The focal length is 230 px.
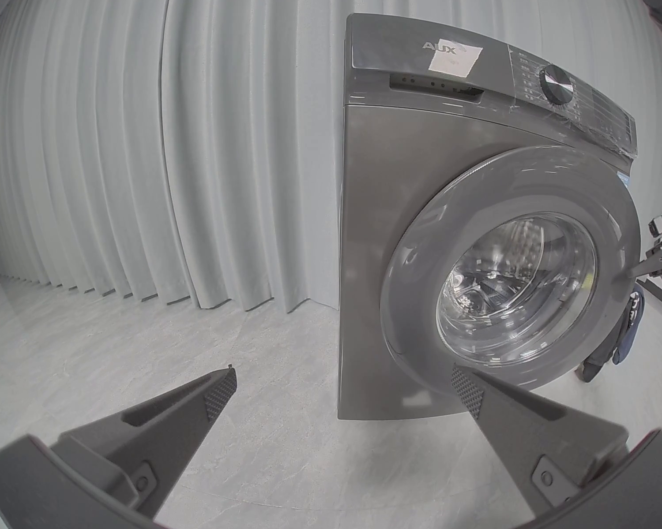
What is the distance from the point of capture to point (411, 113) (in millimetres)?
229

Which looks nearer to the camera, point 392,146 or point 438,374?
point 392,146

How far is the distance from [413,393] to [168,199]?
3.324ft

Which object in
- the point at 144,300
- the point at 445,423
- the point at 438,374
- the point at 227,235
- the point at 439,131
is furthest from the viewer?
the point at 144,300

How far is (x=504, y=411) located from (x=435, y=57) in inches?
12.67

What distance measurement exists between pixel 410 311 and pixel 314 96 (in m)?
0.70

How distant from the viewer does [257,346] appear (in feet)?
2.69

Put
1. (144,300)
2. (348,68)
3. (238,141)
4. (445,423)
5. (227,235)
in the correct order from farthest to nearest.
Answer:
(144,300) > (227,235) > (238,141) > (445,423) > (348,68)

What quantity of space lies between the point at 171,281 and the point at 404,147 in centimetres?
112.1

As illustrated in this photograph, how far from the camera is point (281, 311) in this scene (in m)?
1.00

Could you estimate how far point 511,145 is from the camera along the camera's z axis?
0.23 meters

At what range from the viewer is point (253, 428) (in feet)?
1.79

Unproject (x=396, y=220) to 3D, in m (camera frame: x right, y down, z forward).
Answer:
(0.087, -0.059, 0.297)

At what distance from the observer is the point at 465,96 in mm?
211

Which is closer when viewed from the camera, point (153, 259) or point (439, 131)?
point (439, 131)

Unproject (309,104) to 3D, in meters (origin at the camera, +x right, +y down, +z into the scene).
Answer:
(-0.073, -0.521, 0.649)

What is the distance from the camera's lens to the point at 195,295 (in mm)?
948

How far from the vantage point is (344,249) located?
32.1cm

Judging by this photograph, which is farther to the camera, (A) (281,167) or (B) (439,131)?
(A) (281,167)

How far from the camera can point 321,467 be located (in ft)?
1.51

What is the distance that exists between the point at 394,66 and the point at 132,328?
127.6 cm

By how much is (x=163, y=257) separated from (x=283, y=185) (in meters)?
0.65

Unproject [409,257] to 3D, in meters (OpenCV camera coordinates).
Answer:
(0.102, -0.009, 0.290)
